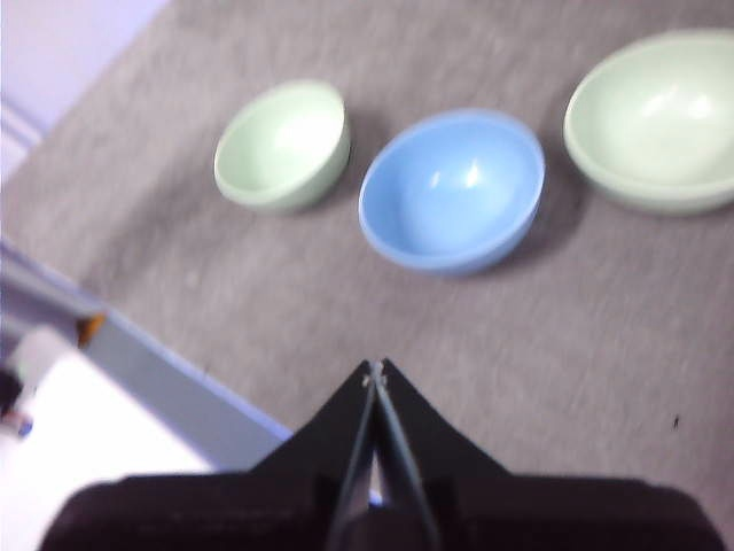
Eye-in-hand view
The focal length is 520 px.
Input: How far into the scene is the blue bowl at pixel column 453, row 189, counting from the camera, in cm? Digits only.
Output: 43.4
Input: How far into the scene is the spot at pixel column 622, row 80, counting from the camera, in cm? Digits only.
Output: 37.0
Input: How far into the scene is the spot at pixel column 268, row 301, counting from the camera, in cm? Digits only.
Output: 45.6
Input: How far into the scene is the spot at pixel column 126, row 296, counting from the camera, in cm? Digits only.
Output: 53.0
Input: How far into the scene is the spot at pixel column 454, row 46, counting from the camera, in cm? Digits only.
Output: 52.3
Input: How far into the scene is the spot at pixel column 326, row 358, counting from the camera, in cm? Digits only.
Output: 40.6
